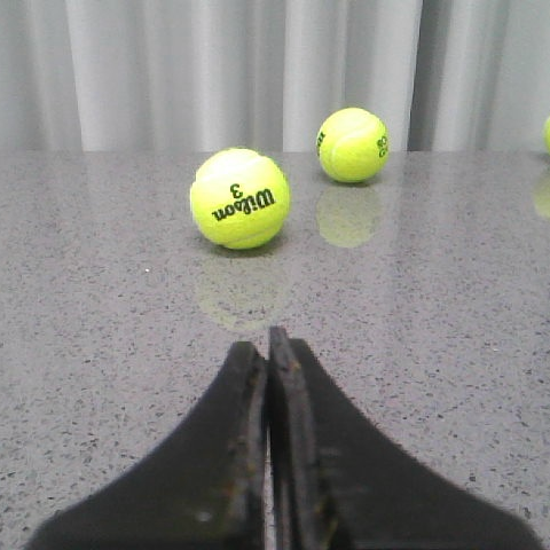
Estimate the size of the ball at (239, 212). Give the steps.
Actual size ≈ 6.4 cm
Endpoints: (239, 148), (239, 248)
Size in pixels = 248 − 148 = 100 px
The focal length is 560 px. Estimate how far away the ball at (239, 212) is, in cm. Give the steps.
Depth = focal length × actual size ÷ size in pixels = 560 × 6.4 ÷ 100 = 35.8 cm
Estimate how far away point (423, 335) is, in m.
0.29
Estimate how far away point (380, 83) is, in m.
0.61
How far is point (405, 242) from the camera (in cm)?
39.8
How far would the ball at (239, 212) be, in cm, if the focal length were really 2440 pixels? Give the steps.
Depth = focal length × actual size ÷ size in pixels = 2440 × 6.4 ÷ 100 = 156.2 cm
